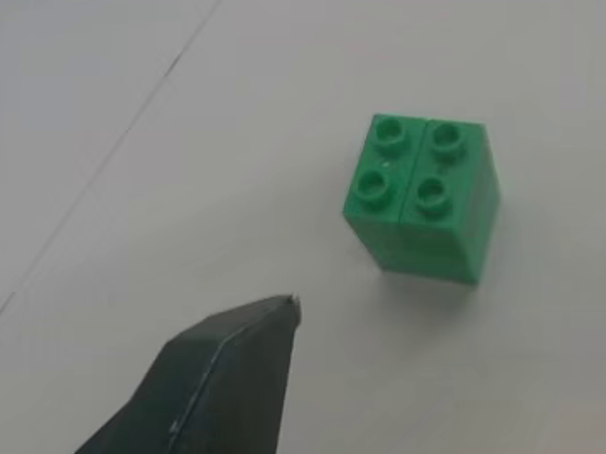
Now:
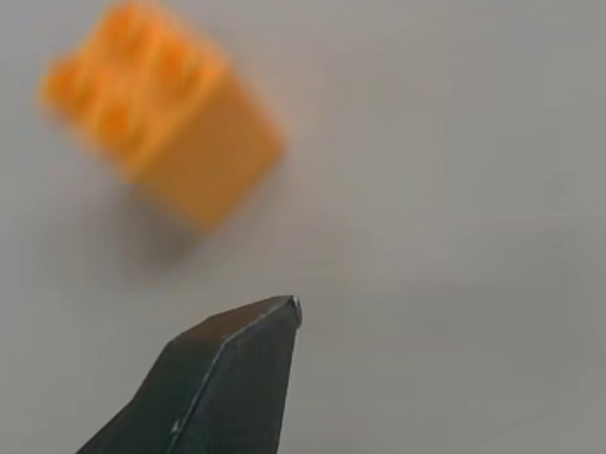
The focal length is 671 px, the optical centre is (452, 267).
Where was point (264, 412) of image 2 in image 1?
on the gripper
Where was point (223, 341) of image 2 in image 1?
on the gripper
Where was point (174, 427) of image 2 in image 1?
on the gripper
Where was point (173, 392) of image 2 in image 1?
on the gripper
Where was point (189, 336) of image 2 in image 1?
on the gripper
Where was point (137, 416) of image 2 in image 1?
on the gripper
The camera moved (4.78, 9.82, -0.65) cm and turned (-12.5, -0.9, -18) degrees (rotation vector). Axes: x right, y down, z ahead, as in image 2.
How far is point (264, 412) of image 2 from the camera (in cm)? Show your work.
Match in image 1: it moves with the camera, so can't triangulate
Depth ≈ 8.3 cm
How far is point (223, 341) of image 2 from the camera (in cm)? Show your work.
Match in image 1: it moves with the camera, so can't triangulate
Depth ≈ 7.3 cm
